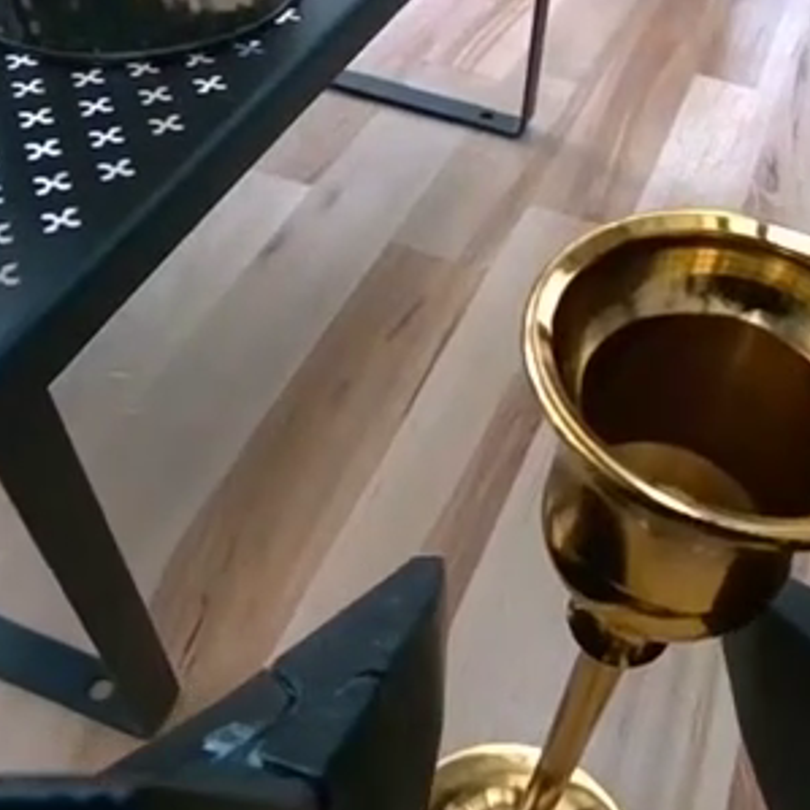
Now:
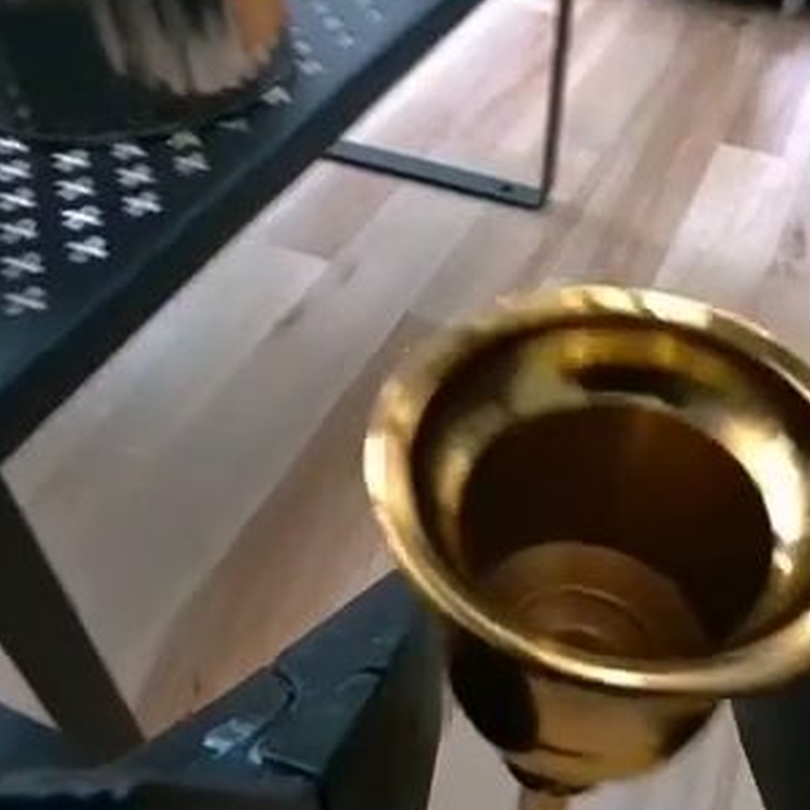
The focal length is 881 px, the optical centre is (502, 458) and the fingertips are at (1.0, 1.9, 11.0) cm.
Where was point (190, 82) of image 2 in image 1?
[206, 0]
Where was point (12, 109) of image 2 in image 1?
[25, 24]
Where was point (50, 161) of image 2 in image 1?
[70, 79]
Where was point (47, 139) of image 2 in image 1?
[62, 56]
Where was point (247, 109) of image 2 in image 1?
[260, 30]
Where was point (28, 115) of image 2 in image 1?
[40, 31]
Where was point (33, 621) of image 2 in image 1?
[73, 535]
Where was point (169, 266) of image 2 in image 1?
[201, 186]
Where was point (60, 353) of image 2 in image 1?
[105, 270]
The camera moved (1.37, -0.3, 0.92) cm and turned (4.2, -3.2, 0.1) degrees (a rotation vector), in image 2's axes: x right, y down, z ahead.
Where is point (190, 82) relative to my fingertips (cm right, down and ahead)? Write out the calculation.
In image 1: (206, 0)
Lens distortion: small
Corrected for the turn = (206, 0) rotated by (-4.2, 3.2, -0.1) degrees = (268, 86)
Disparity in x = 268 - 190 = 78 px
Pixels from centre = 268 - 502 = -234 px
Depth = (focal length * move right - pixels from centre * move ahead) / disparity = (881 * 1.37 - (-234) * 0.92) / 78 = (1206.97 - (-215.28)) / 78 = 1422.25 / 78 = 18.2 cm
Right of the camera = (x - centre x) * depth / focal length = (190 - 502) * 18.2 / 881 = -6.4 cm
Down from the camera = (y - centre y) * depth / focal length = (82 - 458) * 18.2 / 881 = -7.8 cm
Offset = (right, down, depth) - fingertips = (-6.4, -7.8, 18.2) - (1.0, 1.9, 11.0) = (-7.4, -9.7, 7.2) cm
Would the fingertips close on that exact spot? no
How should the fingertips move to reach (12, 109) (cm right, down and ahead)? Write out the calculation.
In image 1: (25, 24)
Lens distortion: small
Corrected for the turn = (25, 24) rotated by (-4.2, 3.2, -0.1) degrees = (100, 113)
Disparity in x = 100 - 12 = 88 px
Pixels from centre = 100 - 502 = -402 px
Depth = (focal length * move right - pixels from centre * move ahead) / disparity = (881 * 1.37 - (-402) * 0.92) / 88 = (1206.97 - (-369.84)) / 88 = 1576.81 / 88 = 17.9 cm
Right of the camera ≈ -10.1 cm
Down from the camera ≈ -7.2 cm
Offset = (right, down, depth) - fingertips = (-10.1, -7.2, 17.9) - (1.0, 1.9, 11.0) = (-11.1, -9.1, 6.9) cm
Would the fingertips close on that exact spot? no
